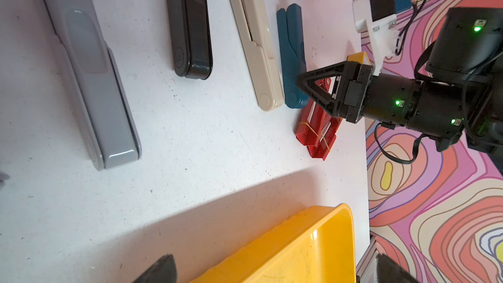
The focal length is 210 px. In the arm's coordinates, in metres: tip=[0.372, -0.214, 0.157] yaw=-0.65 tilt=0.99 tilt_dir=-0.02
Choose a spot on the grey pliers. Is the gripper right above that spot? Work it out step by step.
Grey pliers: pixel (98, 81)
Going straight down, the gripper lands at: (151, 216)
Error right in the picture: about -0.045 m
Error up in the picture: about 0.094 m
Picture right, in the arm's axes = (cos(yaw), sin(yaw)) = (cos(-0.65), sin(-0.65)) = (0.796, -0.605)
Picture up, in the arm's axes = (-sin(yaw), cos(yaw)) = (0.605, 0.796)
Move = error right * picture right + error up * picture up = -0.045 * (0.796, -0.605) + 0.094 * (0.605, 0.796) = (0.021, 0.102) m
Target = tip + move = (0.372, -0.214) + (0.021, 0.102) = (0.393, -0.112) m
Distance to move = sqrt(0.021^2 + 0.102^2) = 0.104 m
Lined up (within 0.02 m)? 0.104 >= 0.02, so no
